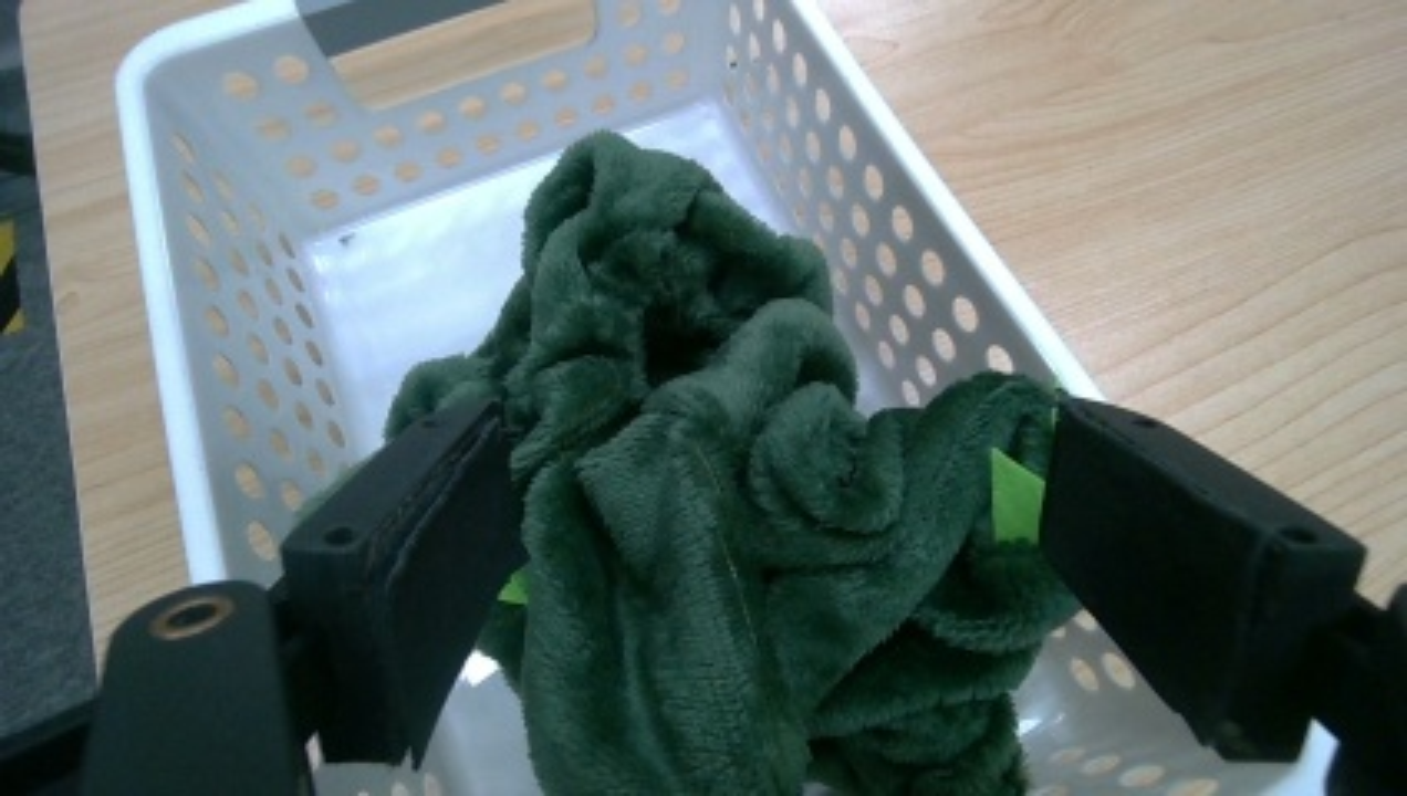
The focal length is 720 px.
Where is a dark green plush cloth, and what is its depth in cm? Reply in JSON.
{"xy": [744, 492], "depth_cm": 12.8}
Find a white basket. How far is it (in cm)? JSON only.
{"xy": [310, 197], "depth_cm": 23.0}
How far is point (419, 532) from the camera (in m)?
0.071
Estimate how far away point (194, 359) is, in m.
0.149
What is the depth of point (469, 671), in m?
0.192
